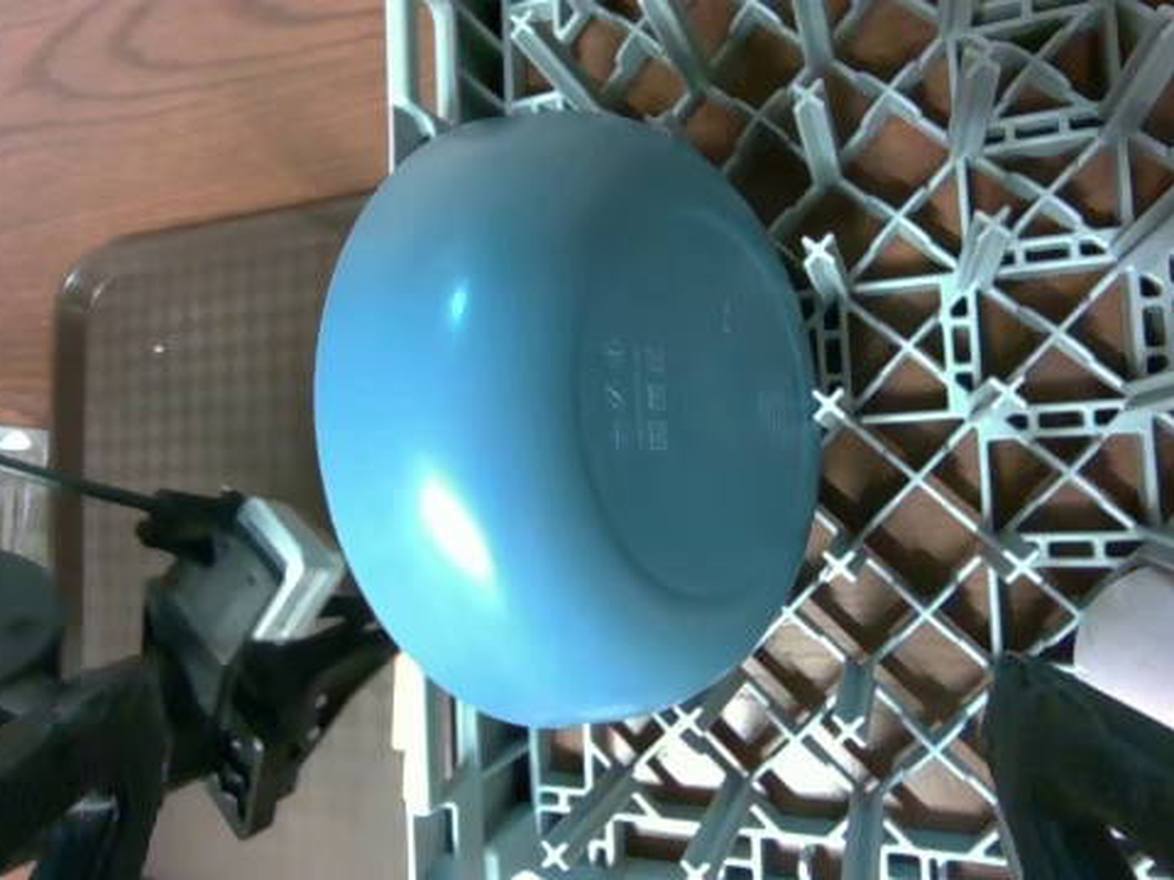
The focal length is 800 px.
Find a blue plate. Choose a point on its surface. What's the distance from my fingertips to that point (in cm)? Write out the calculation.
Where the fingertips would meet: at (580, 727), depth ≈ 9.5 cm
Blue plate: at (571, 431), depth ≈ 19.3 cm
Ahead = object depth − fingertip depth = 19.3 − 9.5 = 9.8 cm
Right of the fingertips ≈ -0.2 cm
Down from the fingertips ≈ -3.6 cm
Distance = √(ahead² + right² + down²) = √(9.8² + (-0.2)² + (-3.6)²) = 10.4 cm
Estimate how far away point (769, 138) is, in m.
0.354
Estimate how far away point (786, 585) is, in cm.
26.3
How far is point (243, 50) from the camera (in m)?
0.485
